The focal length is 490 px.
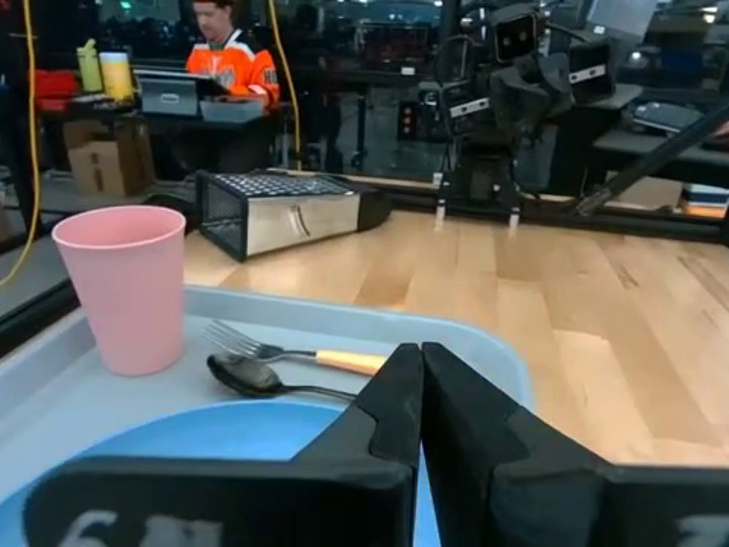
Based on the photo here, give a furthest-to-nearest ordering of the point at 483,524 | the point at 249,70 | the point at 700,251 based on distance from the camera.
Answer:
the point at 249,70 → the point at 700,251 → the point at 483,524

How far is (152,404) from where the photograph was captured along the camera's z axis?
1.082 feet

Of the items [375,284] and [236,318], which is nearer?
[236,318]

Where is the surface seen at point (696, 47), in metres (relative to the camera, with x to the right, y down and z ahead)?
(2.383, -1.619, 3.462)

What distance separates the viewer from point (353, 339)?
42.6 cm

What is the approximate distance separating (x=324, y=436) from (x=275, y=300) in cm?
37.6

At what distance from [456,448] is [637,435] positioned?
1.050ft

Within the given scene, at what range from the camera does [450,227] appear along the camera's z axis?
27.45 inches

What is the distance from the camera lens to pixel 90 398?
0.330 meters

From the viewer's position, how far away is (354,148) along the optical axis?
11.348ft

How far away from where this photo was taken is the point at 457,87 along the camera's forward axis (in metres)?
0.551

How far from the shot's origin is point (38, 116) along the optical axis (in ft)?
6.541

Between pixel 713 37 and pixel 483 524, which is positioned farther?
pixel 713 37

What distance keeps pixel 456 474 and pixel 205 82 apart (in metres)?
2.164

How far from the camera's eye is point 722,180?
873 mm

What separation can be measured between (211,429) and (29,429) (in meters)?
0.120

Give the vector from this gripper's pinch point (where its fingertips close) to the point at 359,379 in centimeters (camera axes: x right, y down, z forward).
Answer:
(-1.6, 6.0, 26.2)

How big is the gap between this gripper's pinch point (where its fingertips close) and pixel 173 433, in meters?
0.213

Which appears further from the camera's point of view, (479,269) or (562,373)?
(479,269)

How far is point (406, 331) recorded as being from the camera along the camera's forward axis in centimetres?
42.1

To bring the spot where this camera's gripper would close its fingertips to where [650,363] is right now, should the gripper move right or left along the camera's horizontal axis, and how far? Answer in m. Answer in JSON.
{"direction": "right", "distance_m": 0.230}

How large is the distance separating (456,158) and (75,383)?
22.68 inches

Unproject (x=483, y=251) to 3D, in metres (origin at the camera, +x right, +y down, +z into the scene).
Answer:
(0.151, -0.028, 0.619)

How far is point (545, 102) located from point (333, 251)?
0.936ft

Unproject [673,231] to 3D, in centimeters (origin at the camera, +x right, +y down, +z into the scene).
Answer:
(45.2, -6.1, 70.5)

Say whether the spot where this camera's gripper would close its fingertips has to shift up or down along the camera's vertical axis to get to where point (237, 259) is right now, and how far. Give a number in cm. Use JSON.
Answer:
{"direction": "up", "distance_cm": 3.6}

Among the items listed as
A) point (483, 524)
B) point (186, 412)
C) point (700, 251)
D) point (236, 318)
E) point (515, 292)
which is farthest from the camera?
point (700, 251)
